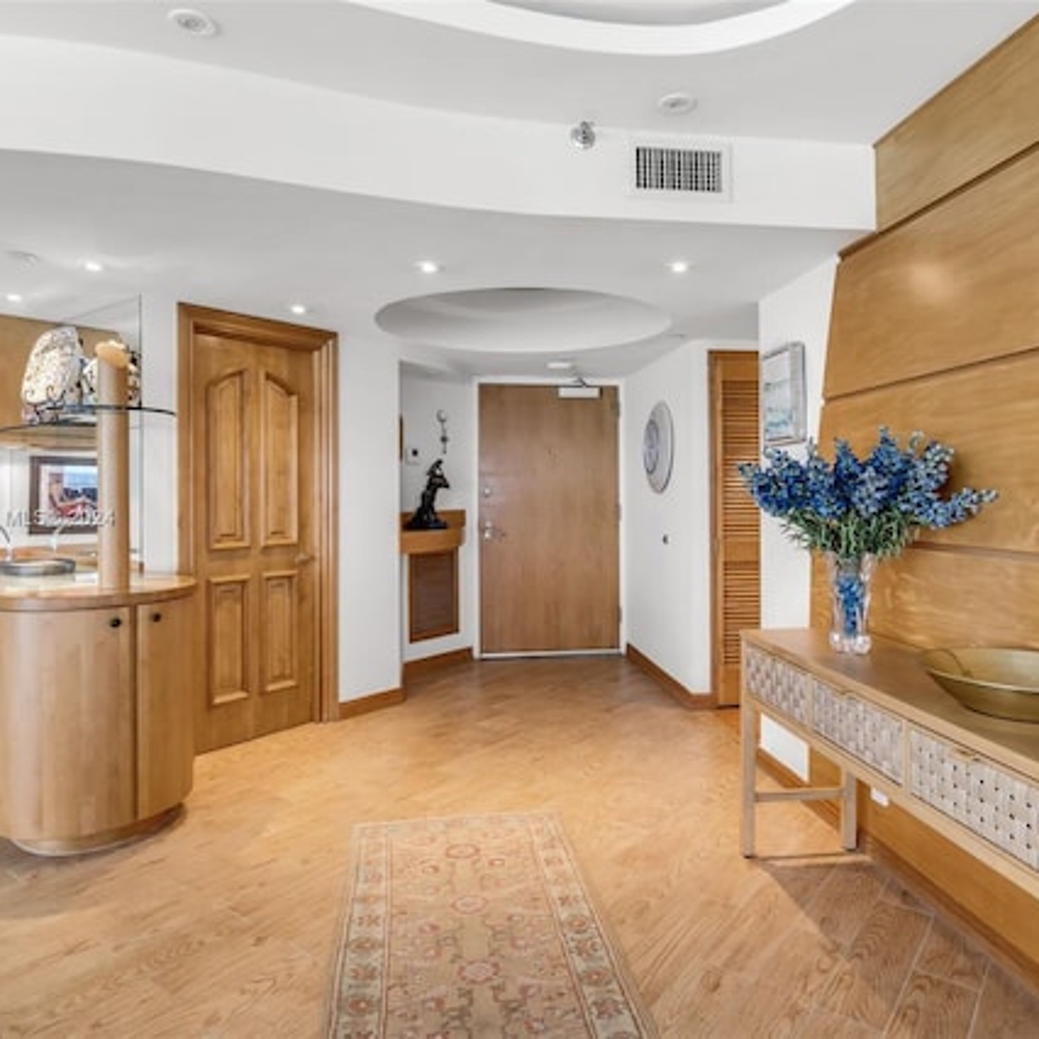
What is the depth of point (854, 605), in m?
2.29
